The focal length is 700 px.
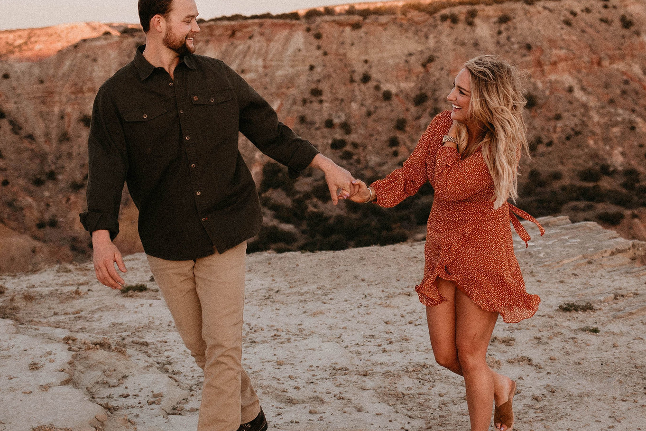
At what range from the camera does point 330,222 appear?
24.2 meters

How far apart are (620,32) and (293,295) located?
29.6 m

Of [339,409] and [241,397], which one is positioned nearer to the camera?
[241,397]

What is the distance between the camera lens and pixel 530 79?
101 ft

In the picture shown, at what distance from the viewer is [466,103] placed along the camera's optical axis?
3505 mm

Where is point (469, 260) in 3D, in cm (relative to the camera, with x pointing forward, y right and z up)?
(361, 77, -23)

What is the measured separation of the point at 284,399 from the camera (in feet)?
17.6

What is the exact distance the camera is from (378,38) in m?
32.9

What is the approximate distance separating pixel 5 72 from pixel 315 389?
109 feet

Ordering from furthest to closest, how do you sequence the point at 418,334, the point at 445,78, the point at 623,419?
1. the point at 445,78
2. the point at 418,334
3. the point at 623,419

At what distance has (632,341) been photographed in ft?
23.5

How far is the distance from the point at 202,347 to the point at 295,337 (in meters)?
3.58

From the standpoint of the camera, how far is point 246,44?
1315 inches

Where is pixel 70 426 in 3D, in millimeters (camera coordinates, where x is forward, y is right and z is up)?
(4217, -1409, -1173)

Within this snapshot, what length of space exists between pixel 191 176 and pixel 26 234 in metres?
26.3

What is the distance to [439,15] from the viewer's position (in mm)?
33626

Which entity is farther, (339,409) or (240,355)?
(339,409)

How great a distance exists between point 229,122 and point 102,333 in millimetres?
4420

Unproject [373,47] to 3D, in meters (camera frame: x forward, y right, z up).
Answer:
(32.68, 2.40, 8.04)

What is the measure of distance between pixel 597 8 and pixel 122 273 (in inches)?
1419

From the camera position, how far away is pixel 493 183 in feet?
11.5

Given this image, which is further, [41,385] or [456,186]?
[41,385]

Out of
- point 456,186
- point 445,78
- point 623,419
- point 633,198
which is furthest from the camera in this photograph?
point 445,78
